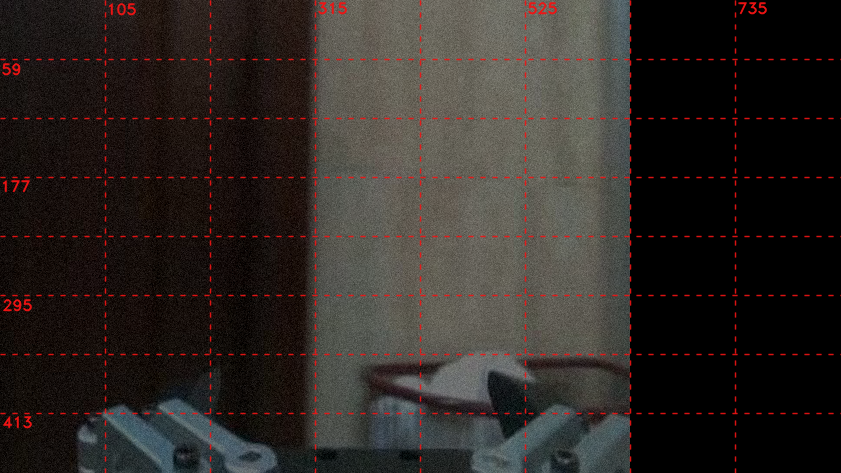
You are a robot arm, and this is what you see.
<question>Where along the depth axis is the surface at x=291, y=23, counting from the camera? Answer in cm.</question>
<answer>75.9</answer>
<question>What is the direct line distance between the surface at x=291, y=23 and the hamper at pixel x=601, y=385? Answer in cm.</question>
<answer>61.1</answer>
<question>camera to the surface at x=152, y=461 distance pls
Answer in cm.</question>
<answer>13.6</answer>
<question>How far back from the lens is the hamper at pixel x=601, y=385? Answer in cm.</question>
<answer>84.9</answer>
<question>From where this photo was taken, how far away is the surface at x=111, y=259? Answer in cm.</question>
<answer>81.5</answer>
